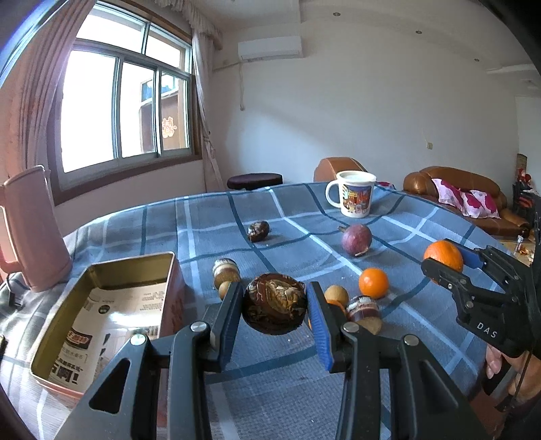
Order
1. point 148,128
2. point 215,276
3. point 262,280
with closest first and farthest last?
1. point 262,280
2. point 215,276
3. point 148,128

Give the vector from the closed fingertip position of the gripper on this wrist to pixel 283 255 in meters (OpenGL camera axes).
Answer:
(0.017, 0.000, -0.191)

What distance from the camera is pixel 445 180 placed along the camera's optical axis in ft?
5.807

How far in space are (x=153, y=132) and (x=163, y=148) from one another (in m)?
0.194

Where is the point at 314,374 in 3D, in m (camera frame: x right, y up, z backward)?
(0.034, -0.114, -0.138)

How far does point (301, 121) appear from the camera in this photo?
226.5cm

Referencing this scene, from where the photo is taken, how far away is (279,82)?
2082 mm

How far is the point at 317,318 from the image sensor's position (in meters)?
0.088

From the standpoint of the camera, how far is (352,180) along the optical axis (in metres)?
0.429

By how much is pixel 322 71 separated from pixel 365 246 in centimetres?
264.2

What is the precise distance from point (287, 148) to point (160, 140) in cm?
150.6

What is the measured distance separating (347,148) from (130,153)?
233.9cm

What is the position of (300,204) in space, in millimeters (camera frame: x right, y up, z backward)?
(69, 71, -503)

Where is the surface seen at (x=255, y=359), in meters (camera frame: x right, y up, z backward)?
(-0.014, -0.107, -0.155)

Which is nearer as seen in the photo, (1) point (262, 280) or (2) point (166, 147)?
(1) point (262, 280)

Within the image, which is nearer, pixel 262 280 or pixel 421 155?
pixel 262 280

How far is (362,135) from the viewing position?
2.197 metres

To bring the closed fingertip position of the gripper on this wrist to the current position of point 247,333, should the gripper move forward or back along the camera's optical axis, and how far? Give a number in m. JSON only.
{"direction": "forward", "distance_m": 0.052}

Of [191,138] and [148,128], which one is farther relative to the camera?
[191,138]

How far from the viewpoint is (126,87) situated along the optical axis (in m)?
1.039

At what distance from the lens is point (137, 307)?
8.15 inches

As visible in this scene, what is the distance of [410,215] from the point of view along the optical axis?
0.390m

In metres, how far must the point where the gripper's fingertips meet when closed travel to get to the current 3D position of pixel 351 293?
0.143

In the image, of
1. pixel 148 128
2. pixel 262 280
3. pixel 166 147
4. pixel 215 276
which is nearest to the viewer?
pixel 262 280

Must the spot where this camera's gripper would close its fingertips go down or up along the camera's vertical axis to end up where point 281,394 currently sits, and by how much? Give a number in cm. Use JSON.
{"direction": "down", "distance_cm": 8.6}

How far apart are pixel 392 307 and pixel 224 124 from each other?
2.784 meters

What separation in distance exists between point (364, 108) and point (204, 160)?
6.850 ft
